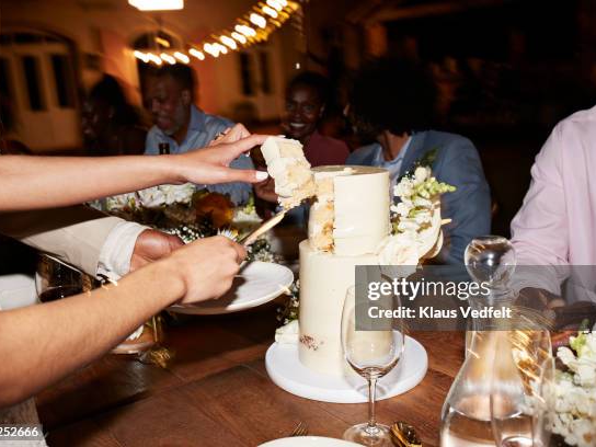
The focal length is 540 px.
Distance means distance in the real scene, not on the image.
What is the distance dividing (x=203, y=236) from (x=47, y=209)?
0.57 meters

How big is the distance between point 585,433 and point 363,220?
2.05 feet

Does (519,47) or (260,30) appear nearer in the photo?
(519,47)

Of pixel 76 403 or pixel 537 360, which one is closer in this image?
pixel 537 360

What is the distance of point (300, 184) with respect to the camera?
1.19 metres

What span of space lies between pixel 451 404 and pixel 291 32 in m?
9.84

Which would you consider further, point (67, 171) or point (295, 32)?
point (295, 32)

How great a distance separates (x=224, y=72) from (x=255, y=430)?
32.7 ft

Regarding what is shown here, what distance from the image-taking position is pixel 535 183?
7.31 ft

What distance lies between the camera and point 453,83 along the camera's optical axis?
8726mm

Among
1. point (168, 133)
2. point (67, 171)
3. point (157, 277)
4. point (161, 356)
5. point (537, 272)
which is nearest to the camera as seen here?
point (157, 277)

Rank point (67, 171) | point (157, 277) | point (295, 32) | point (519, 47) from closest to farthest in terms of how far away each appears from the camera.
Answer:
point (157, 277)
point (67, 171)
point (519, 47)
point (295, 32)

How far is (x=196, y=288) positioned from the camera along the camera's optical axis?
931 millimetres

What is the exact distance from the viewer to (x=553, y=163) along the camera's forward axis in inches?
85.9

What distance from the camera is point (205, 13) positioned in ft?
32.8

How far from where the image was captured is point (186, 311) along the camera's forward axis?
4.01 ft

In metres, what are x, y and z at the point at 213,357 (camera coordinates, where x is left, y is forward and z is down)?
(0.23, 1.47, 0.36)

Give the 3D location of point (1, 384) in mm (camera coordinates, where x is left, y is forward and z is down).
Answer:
(385, 705, 209)

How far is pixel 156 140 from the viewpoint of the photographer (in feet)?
14.2

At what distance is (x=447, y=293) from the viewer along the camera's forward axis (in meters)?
1.89

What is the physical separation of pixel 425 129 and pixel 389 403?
2227 mm

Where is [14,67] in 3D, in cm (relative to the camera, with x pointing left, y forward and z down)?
(497, 952, -274)

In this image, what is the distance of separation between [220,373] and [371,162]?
2223 mm
